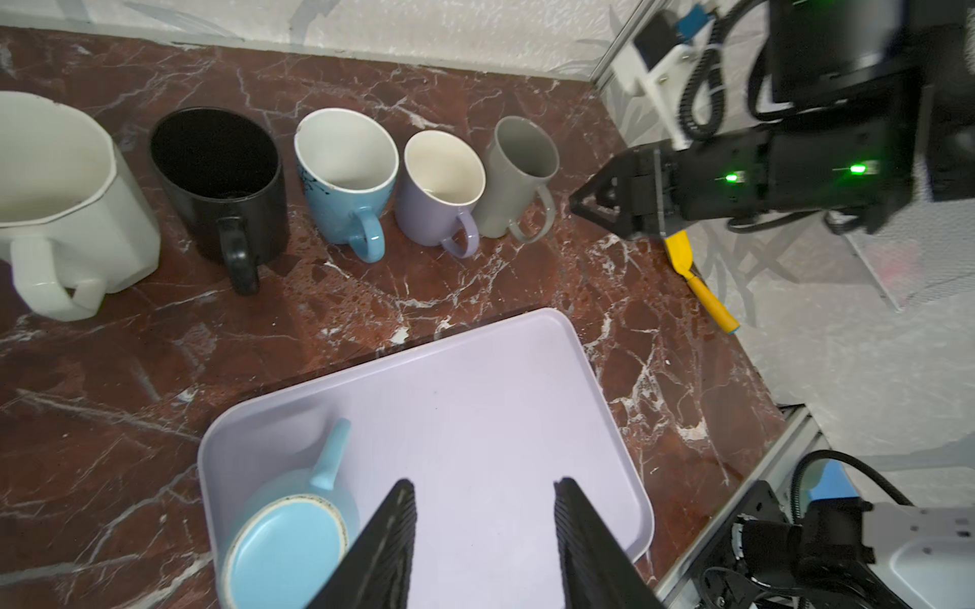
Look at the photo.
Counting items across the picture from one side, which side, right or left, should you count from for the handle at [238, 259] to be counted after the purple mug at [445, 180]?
Right.

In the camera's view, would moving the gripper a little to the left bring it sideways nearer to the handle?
Yes.

